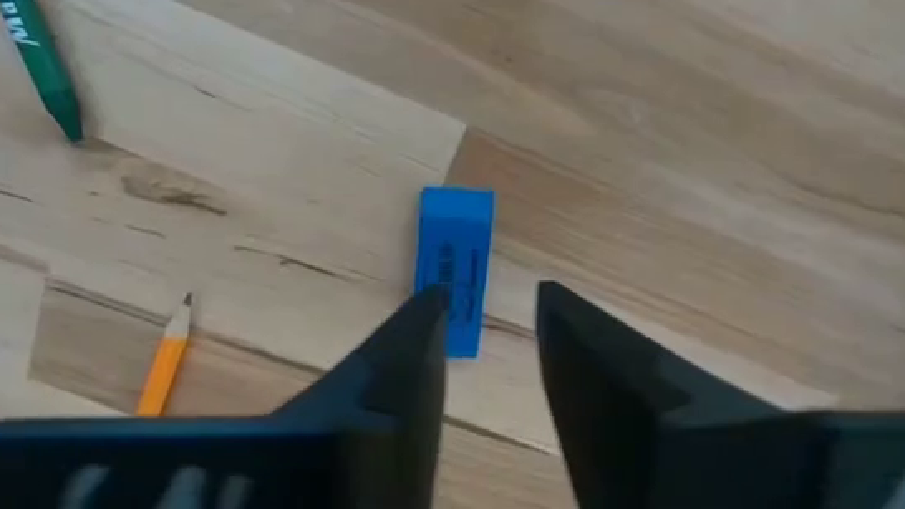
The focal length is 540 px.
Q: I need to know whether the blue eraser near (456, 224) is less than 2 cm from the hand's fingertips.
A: no
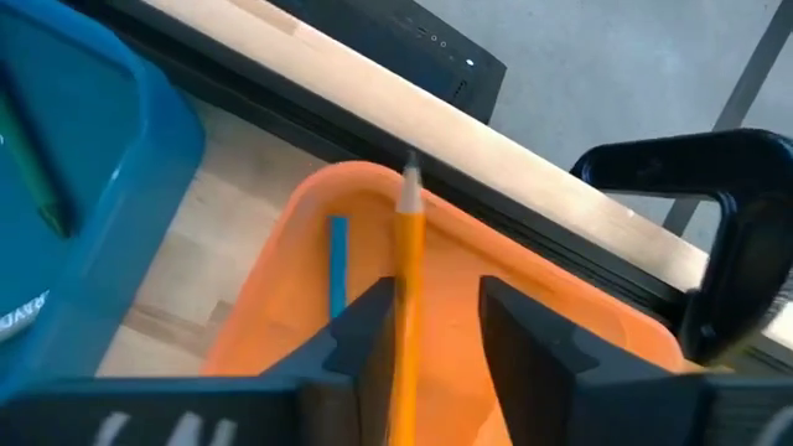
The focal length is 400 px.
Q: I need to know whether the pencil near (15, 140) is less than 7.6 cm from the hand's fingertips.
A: no
